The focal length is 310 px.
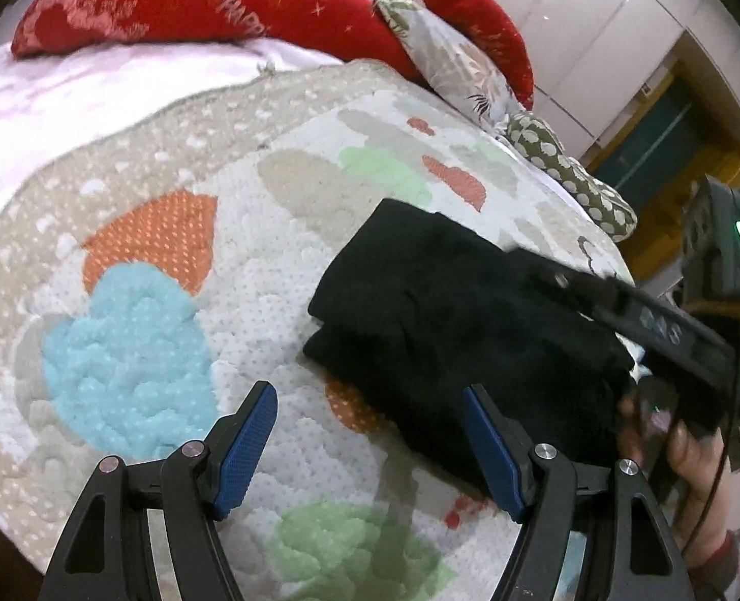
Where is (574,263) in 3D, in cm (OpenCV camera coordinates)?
(30.1, -5.7, 38.9)

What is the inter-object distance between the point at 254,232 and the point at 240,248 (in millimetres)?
16

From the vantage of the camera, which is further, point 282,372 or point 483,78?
point 483,78

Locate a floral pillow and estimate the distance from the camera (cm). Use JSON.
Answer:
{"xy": [452, 65], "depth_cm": 52.0}

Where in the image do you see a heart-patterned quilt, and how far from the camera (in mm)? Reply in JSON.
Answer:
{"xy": [250, 305], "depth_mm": 149}

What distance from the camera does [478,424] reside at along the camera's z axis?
9.3 cm

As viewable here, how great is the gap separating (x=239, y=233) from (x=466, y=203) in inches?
9.61

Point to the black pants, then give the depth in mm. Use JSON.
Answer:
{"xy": [448, 325], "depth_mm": 166}

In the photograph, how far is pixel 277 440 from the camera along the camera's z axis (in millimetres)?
120

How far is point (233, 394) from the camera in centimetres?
12.0

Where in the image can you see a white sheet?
(41, 106)

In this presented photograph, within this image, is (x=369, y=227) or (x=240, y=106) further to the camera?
(x=240, y=106)

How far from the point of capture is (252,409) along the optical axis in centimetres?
9.2

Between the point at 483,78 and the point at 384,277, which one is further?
the point at 483,78

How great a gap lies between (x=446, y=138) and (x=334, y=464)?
0.46 meters

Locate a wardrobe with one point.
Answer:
(599, 40)

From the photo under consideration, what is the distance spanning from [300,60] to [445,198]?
391 mm

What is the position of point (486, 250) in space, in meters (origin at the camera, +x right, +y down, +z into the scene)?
(0.080, -0.035, 0.205)

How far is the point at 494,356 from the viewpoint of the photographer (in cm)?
17.3

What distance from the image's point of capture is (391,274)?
6.25 inches

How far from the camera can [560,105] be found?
1.50m

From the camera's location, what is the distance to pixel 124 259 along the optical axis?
116 millimetres
